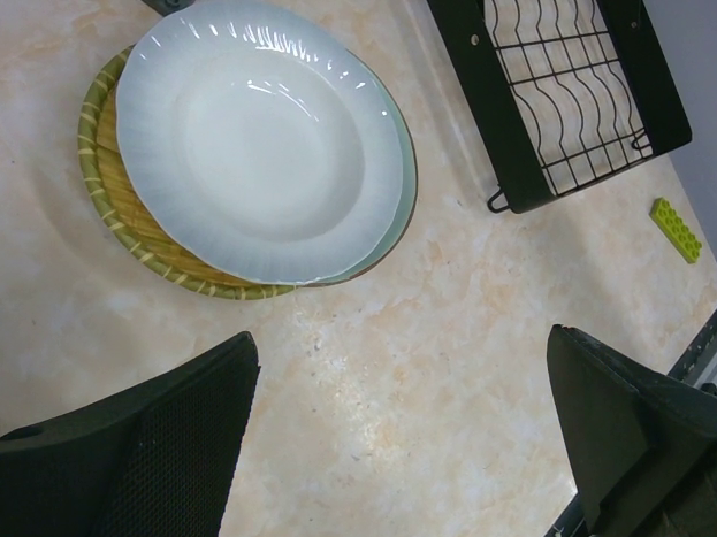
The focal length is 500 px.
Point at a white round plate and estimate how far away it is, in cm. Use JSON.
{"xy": [256, 129], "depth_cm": 33.6}
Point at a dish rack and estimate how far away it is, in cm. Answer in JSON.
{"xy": [557, 60], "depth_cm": 55.0}
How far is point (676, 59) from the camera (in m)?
0.677
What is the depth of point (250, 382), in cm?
14.2
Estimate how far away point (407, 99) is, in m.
0.453
